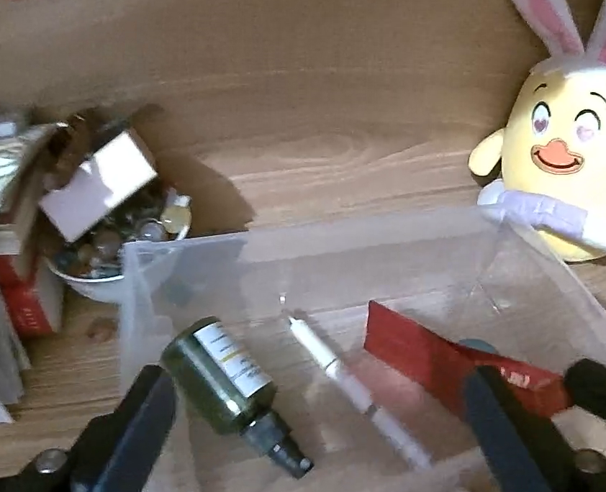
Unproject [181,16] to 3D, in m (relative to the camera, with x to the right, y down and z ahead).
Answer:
(-0.085, -0.158, 0.269)

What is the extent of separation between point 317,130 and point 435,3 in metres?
0.148

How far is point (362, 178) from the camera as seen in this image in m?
0.403

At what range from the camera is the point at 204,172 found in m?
0.349

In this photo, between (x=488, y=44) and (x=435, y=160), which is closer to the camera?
(x=488, y=44)

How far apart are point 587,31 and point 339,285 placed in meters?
0.368

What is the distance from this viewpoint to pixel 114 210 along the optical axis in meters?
0.279

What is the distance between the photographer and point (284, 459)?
0.205 metres

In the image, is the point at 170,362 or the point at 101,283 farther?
the point at 101,283

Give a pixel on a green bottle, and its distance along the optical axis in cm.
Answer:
[228, 380], 20.7 cm

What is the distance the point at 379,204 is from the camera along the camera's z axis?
42.6cm

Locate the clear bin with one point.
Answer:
(322, 240)

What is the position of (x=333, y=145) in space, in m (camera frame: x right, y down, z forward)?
(0.026, -0.086, 0.372)

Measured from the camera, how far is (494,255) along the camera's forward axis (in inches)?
12.37

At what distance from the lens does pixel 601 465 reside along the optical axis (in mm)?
64

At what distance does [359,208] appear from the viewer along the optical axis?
1.380 feet

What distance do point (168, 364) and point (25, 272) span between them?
0.115m

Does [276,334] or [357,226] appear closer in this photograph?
[357,226]

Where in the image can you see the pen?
(358, 391)

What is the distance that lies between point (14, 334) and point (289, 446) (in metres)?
0.187
